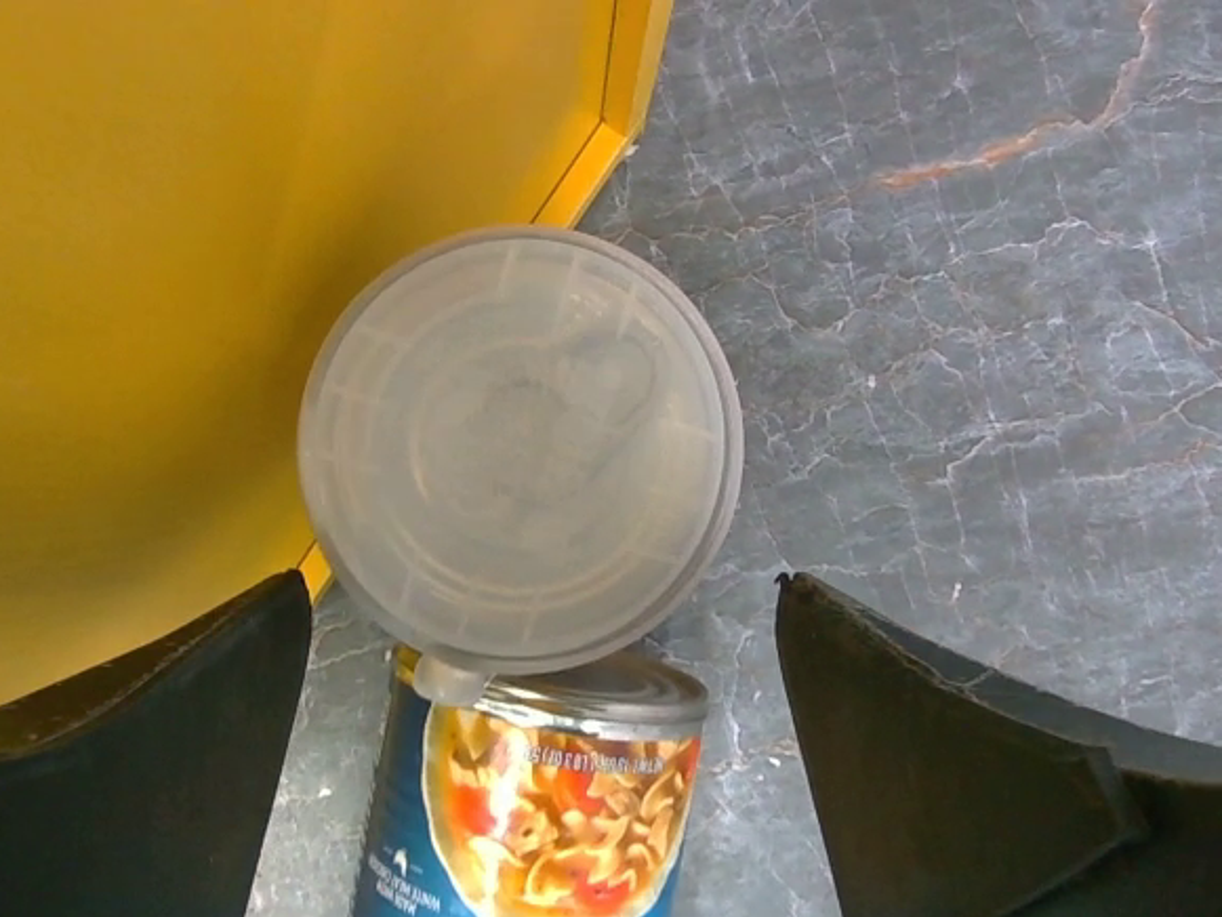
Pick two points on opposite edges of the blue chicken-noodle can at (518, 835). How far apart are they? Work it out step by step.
Actual size ≈ 7.4 cm
Edges: (373, 809), (677, 864)
Apparent size = √((677 - 373)² + (864 - 809)²) = 309 px
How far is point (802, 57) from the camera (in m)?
0.262
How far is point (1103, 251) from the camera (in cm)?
26.1
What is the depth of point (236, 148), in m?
0.089
